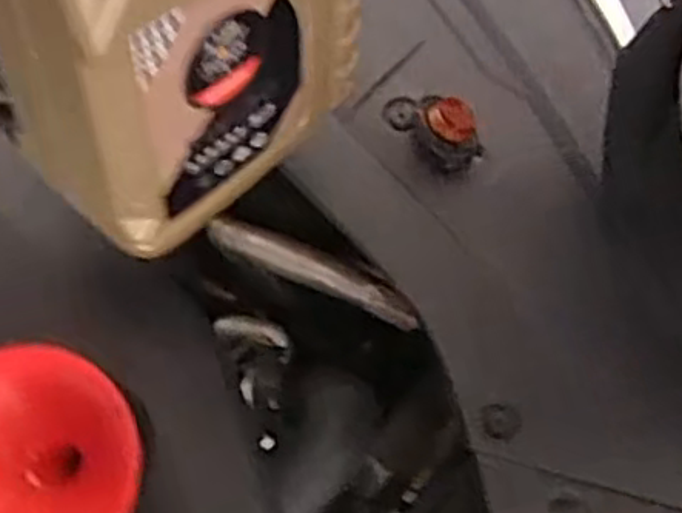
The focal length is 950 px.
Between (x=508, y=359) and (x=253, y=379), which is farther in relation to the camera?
(x=253, y=379)

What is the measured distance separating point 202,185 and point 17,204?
0.741 ft

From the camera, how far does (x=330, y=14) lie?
54.4 cm

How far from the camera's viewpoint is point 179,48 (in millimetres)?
453

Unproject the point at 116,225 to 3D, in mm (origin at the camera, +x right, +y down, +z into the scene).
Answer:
(-126, -18, 536)

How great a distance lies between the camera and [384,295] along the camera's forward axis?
2.526 feet

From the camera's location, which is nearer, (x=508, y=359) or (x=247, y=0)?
(x=247, y=0)

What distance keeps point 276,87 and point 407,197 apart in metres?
0.194

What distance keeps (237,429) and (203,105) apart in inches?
13.83

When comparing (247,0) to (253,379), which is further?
(253,379)

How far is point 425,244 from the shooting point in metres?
0.696

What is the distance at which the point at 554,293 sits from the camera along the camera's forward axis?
0.688 m

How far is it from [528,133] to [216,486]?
35.9cm

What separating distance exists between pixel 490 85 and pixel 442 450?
313 mm

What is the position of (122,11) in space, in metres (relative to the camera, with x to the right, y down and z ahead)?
(-0.096, -0.108, 0.414)

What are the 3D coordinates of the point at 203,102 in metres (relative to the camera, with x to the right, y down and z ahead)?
(-0.072, -0.081, 0.498)

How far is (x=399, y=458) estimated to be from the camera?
82.5 cm

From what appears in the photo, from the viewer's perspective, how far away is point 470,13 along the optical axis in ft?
2.481

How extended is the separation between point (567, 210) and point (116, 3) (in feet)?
1.331

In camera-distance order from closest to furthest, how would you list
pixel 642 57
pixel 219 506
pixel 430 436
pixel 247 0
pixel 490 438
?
1. pixel 247 0
2. pixel 642 57
3. pixel 490 438
4. pixel 219 506
5. pixel 430 436

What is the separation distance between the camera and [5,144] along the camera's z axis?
2.340ft

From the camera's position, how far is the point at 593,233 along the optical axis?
699 millimetres

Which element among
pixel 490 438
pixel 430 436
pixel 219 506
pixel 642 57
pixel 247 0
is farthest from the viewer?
pixel 430 436
